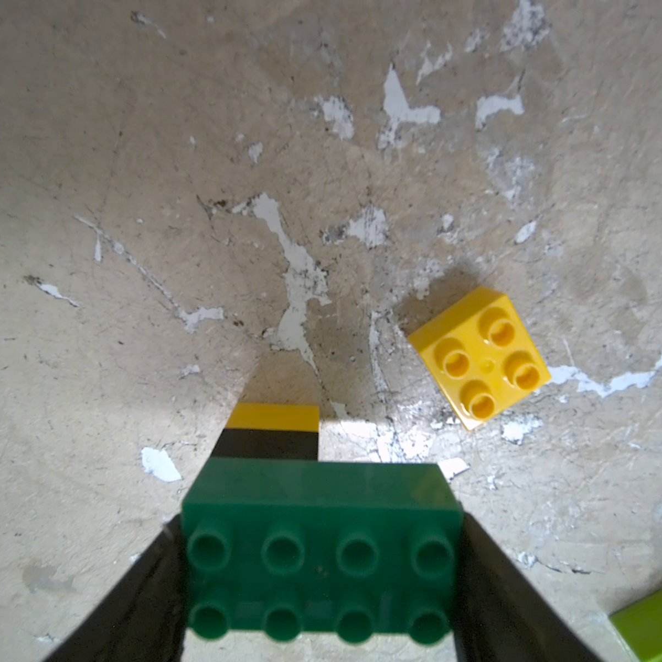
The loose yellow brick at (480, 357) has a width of 31 mm.
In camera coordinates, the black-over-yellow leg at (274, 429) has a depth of 122 mm.
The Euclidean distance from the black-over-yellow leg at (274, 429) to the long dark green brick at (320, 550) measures 46 mm.
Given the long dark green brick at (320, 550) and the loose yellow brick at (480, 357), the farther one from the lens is the loose yellow brick.
